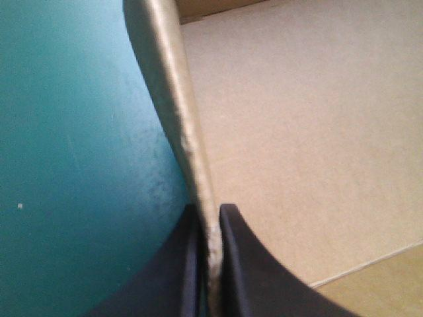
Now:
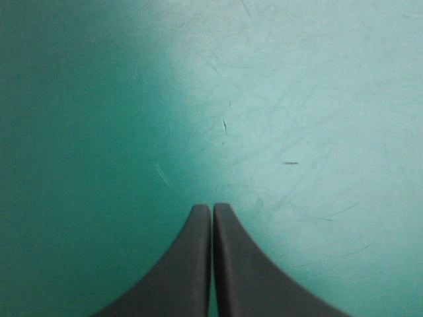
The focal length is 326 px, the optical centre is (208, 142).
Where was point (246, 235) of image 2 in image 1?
on the gripper
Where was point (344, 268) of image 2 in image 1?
out of view
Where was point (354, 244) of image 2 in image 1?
out of view
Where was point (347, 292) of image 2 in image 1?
out of view
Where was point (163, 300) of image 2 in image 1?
on the gripper
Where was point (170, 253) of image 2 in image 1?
on the gripper
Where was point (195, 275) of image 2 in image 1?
on the gripper
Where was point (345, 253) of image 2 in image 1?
out of view
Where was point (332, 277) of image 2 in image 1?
out of view
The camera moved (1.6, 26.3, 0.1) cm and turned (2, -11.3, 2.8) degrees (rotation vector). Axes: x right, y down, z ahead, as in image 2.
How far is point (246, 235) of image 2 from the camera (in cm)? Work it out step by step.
In image 1: it moves with the camera, so can't triangulate
Depth by eye ≈ 9.3 cm
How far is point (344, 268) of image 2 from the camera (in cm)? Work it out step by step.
In image 1: out of view, so can't triangulate
Depth by eye ≈ 18.9 cm
